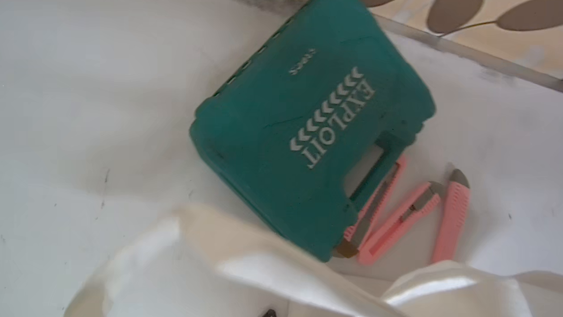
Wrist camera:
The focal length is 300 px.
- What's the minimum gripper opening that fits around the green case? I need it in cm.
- 23.9cm
